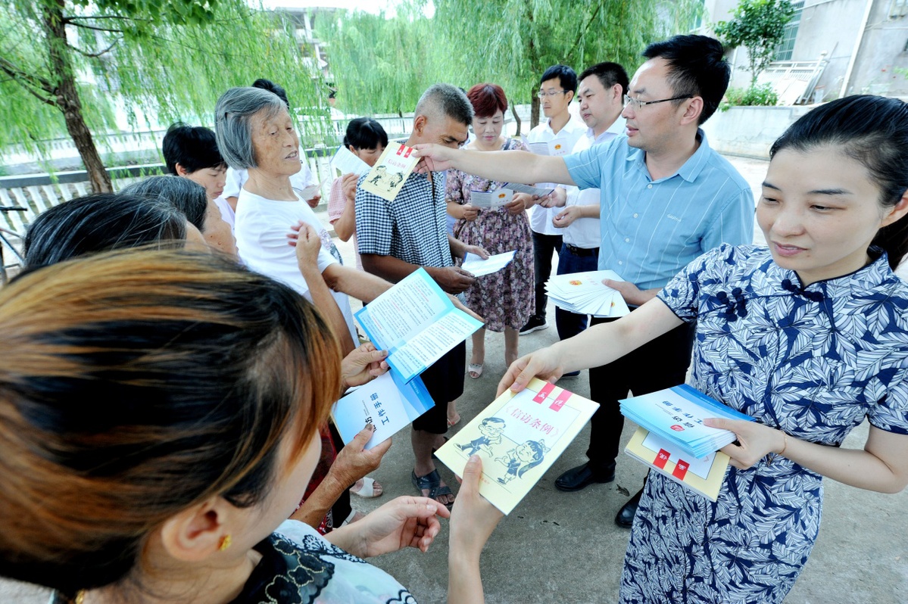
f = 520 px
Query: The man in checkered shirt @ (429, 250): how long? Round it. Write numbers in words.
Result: One hundred fifty-four centimetres
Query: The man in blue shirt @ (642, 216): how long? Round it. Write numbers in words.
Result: One hundred sixty-five centimetres
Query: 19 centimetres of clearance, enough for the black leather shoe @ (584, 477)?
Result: Yes
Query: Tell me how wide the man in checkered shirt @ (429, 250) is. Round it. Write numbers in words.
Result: Forty-eight centimetres
